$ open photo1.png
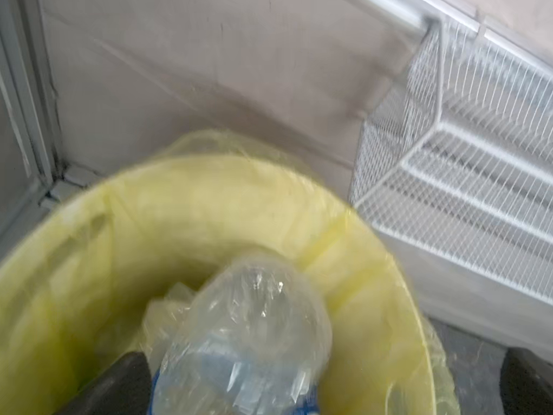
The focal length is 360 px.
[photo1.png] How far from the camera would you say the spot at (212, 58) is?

Roughly 36.7cm from the viewpoint.

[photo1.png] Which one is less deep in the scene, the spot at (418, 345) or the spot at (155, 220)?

Looks like the spot at (418, 345).

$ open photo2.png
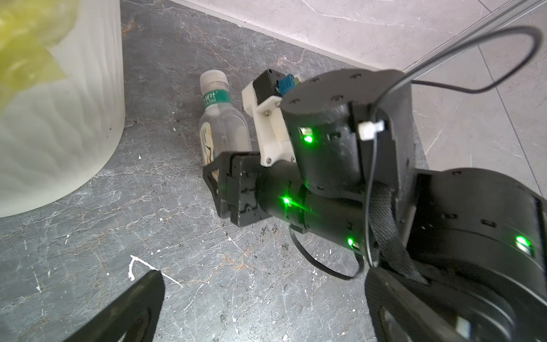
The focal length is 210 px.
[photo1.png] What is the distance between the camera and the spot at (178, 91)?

I'd say 41.5cm.

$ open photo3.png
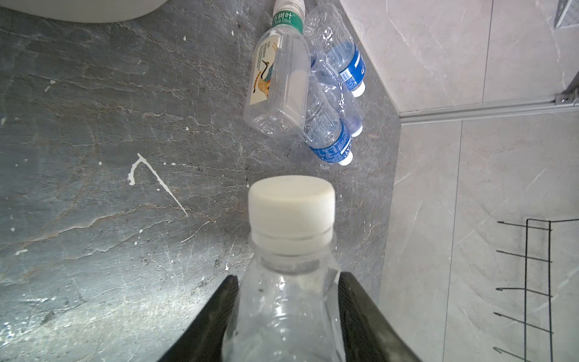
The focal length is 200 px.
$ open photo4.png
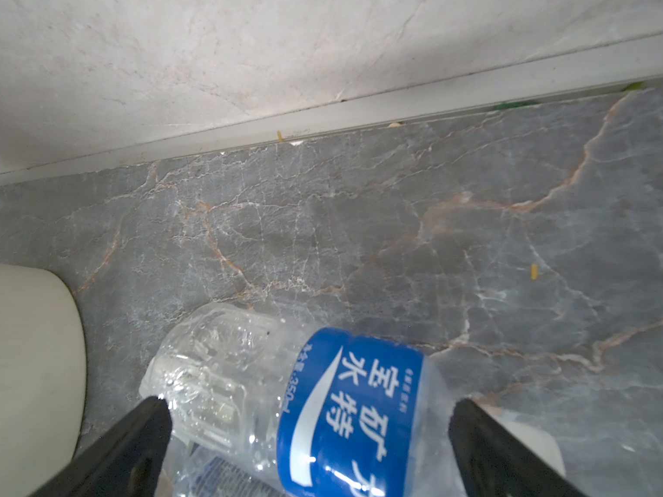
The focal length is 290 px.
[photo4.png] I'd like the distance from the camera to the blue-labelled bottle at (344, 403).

Its depth is about 10.2cm.

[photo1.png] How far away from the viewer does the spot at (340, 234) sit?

Looks like 30.6cm.

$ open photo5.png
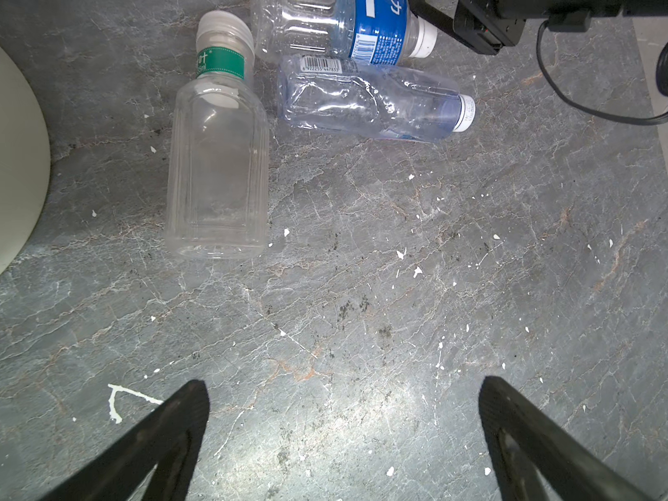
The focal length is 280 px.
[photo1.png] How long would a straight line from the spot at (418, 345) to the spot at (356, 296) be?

Roughly 7.3cm in a straight line.

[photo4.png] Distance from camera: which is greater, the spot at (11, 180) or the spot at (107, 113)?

The spot at (11, 180) is further away.

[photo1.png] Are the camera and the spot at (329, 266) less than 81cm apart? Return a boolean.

True

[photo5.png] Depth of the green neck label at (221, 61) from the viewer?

Roughly 19.2cm from the viewpoint.

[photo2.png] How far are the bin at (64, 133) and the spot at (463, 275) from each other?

Roughly 24.1cm in a straight line.

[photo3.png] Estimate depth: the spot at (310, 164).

35.2cm from the camera.

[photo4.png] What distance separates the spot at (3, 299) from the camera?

Around 20.6cm.

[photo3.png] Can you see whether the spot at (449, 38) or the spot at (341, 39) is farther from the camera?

The spot at (449, 38), I'd say.

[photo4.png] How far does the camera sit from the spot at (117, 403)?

Around 21.9cm.

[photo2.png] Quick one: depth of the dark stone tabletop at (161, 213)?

Looks like 26.0cm.

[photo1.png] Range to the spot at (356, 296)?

I'd say 32.0cm.

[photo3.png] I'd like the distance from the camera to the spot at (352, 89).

Depth: 36.0cm.

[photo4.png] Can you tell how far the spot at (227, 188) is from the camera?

Roughly 21.1cm.

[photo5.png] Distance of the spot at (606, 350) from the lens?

The spot at (606, 350) sits about 35.4cm away.

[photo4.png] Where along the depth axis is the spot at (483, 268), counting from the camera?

Somewhere near 14.8cm.

